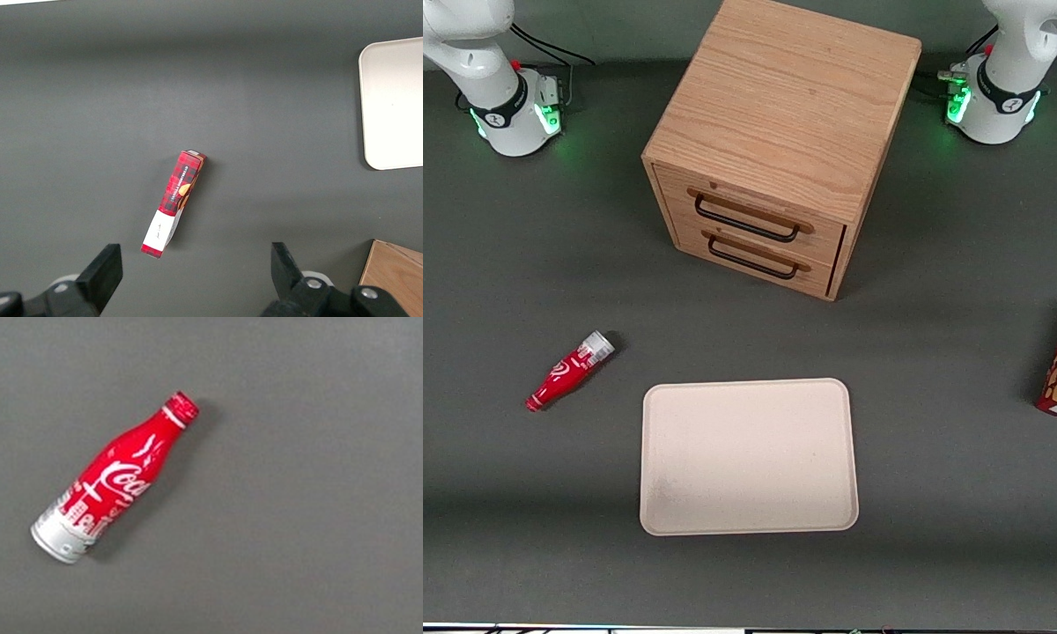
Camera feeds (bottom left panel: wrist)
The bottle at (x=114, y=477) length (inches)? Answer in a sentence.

The length of the bottle at (x=114, y=477) is about 7.6 inches.

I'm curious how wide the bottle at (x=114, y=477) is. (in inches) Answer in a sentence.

In reality, the bottle at (x=114, y=477) is 2.0 inches wide.

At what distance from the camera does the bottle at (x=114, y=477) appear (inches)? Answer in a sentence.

The camera is separated from the bottle at (x=114, y=477) by 21.1 inches.

